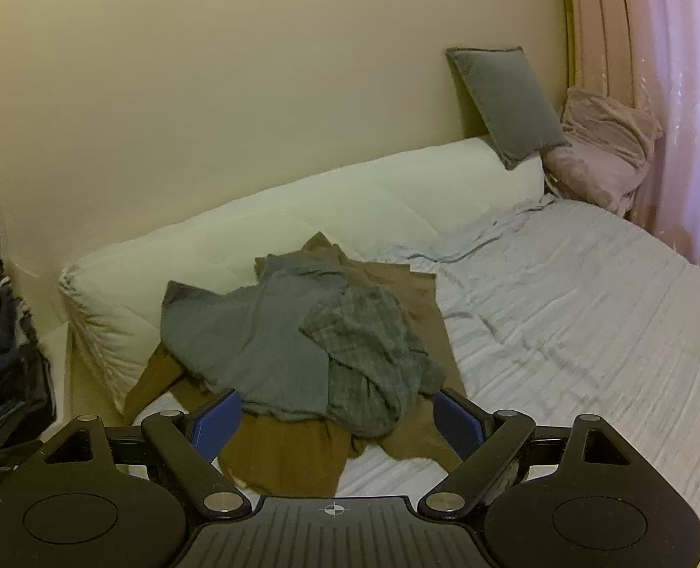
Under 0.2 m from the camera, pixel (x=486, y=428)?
yes
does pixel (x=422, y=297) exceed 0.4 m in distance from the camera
yes
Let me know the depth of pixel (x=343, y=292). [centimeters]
That's 58.4 cm.
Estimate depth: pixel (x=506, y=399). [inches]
Close to 21.4 in.
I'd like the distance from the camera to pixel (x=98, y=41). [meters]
Maybe 0.499 m.
